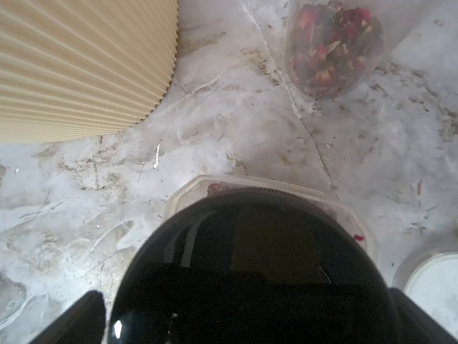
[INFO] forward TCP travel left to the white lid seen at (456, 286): 2.0 in.
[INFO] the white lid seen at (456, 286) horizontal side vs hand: Right.
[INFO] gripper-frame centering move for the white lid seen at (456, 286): Right: 4.8 in, down: 2.1 in.
